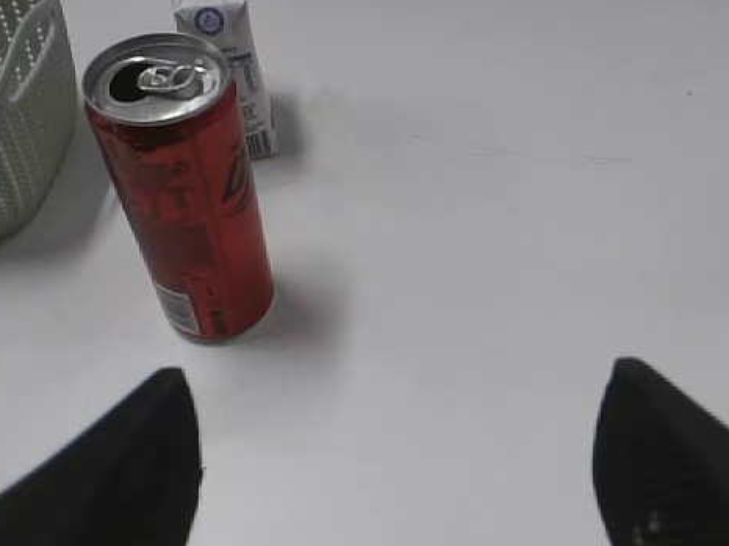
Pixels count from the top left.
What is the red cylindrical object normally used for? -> Holding a drink
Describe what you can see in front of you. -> A red drink can stands on a white surface, with a small, mostly white carton behind it. Part of a pale, woven-looking container shows at the upper left. Two dark gripper fingers reach in from the bottom corners, and the right side of the surface is mostly clear.
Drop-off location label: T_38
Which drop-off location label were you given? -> The drop-off location label is T_38.
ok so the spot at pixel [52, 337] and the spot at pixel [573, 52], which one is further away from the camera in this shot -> That would be the spot at pixel [573, 52].
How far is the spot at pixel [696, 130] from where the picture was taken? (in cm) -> Roughly 46.6 centimeters.
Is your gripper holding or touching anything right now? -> No, my gripper isn't holding or touching any object.
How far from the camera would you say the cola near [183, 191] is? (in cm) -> Roughly 29.2 centimeters.
